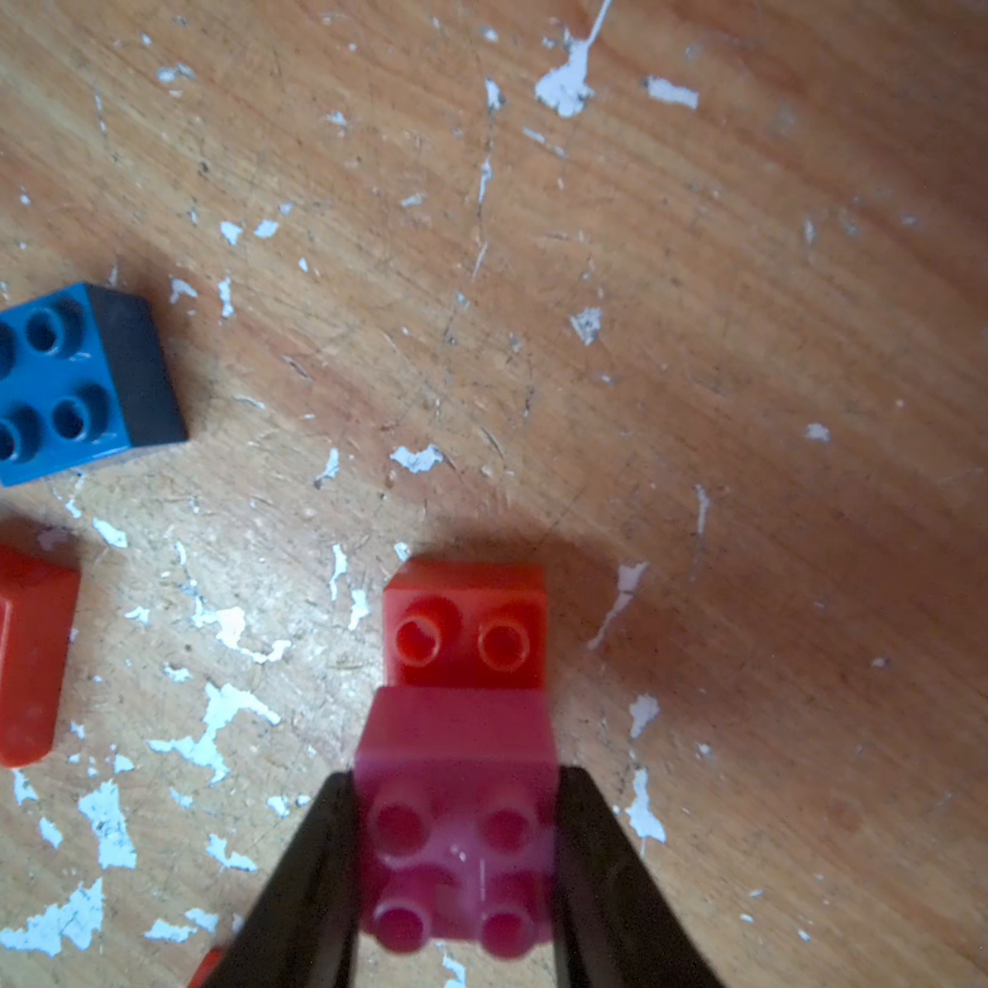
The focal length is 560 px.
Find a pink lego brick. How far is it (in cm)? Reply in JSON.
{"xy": [455, 766], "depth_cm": 7.9}
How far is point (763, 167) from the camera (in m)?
0.108
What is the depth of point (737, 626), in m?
0.119
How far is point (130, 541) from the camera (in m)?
0.135
